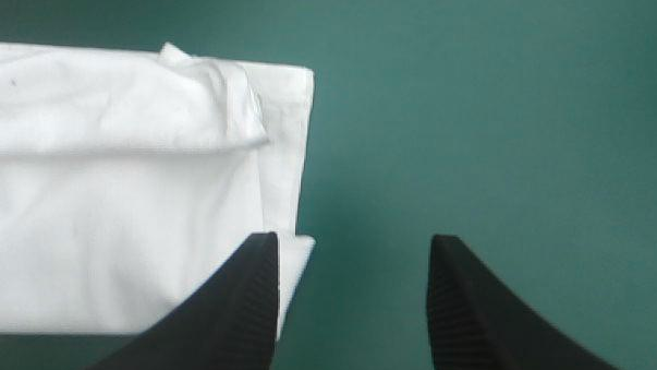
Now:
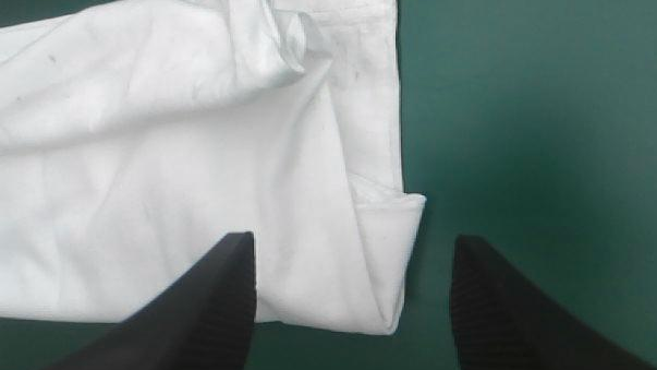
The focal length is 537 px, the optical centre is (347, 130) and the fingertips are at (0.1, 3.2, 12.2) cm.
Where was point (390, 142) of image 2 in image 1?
[291, 197]
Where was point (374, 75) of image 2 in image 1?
[287, 146]
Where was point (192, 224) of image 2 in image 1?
[124, 244]
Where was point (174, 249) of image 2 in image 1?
[98, 264]
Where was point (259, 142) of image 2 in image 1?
[198, 184]
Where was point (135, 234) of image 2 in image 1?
[56, 248]
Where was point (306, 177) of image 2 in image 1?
[229, 215]
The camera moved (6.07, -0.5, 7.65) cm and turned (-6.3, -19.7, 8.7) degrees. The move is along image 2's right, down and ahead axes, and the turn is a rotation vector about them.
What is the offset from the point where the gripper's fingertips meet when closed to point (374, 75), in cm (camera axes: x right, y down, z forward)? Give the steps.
In image 1: (287, 146)
Lens distortion: small
With the camera's turn undone = (287, 146) rotated by (6.3, 19.7, -8.7) degrees = (472, 81)
Shift in x = 472 − 374 = 98 px
Pixels from centre = 472 − 347 = 125 px
Depth = (focal length × move right − pixels from centre × move ahead) / shift = (537 × 6.07 − 125 × 7.65) / 98 = (3259.59 − 956.25) / 98 = 2303.34 / 98 = 23.5 cm
Right of the camera = (x − centre x) × depth / focal length = (374 − 347) × 23.5 / 537 = 1.2 cm
Down from the camera = (y − centre y) × depth / focal length = (75 − 130) × 23.5 / 537 = -2.4 cm
From the fingertips = (right, down, depth) − fingertips = (1.2, -2.4, 23.5) − (0.1, 3.2, 12.2) = (1.1, -5.6, 11.3) cm
Is that point where the fingertips would close? no
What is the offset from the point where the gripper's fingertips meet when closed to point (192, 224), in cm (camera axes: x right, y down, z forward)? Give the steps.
In image 1: (124, 244)
Lens distortion: small
With the camera's turn undone = (124, 244) rotated by (6.3, 19.7, -8.7) degrees = (335, 193)
Shift in x = 335 − 192 = 143 px
Pixels from centre = 335 − 347 = -12 px
Depth = (focal length × move right − pixels from centre × move ahead) / shift = (537 × 6.07 − (-12) × 7.65) / 143 = (3259.59 − (-91.8)) / 143 = 3351.39 / 143 = 23.4 cm
Right of the camera = (x − centre x) × depth / focal length = (192 − 347) × 23.4 / 537 = -6.8 cm
Down from the camera = (y − centre y) × depth / focal length = (224 − 130) × 23.4 / 537 = 4.1 cm
From the fingertips = (right, down, depth) − fingertips = (-6.8, 4.1, 23.4) − (0.1, 3.2, 12.2) = (-6.9, 0.9, 11.2) cm
Is that point where the fingertips would close? no
